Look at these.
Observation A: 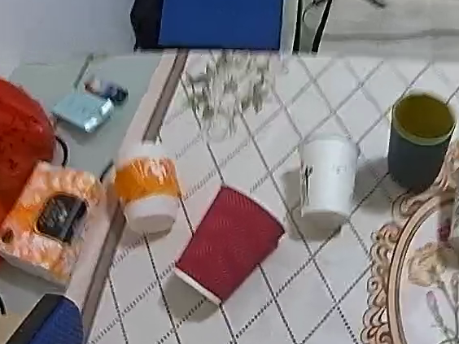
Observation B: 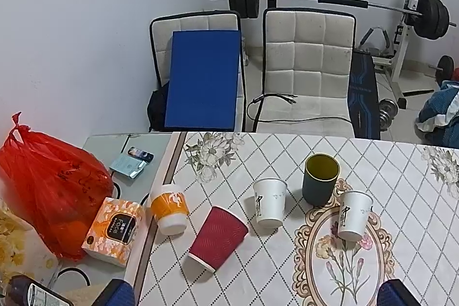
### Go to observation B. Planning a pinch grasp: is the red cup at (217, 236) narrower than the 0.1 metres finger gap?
Yes.

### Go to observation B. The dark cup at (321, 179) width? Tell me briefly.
The width of the dark cup at (321, 179) is 0.063 metres.

